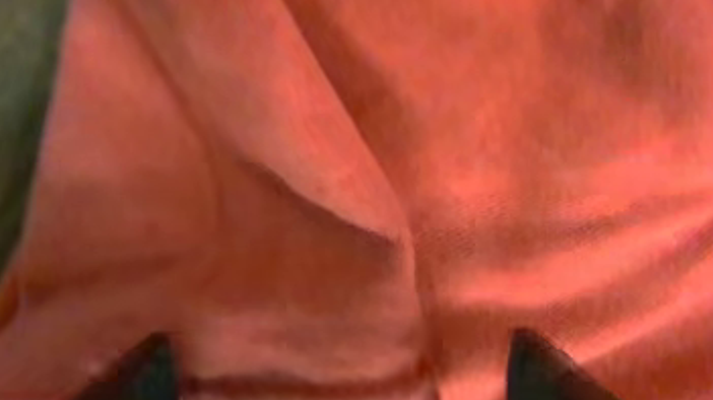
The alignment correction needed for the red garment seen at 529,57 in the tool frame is 2.8 cm right and 3.8 cm up.
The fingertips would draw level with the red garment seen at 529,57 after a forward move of 2.4 cm.
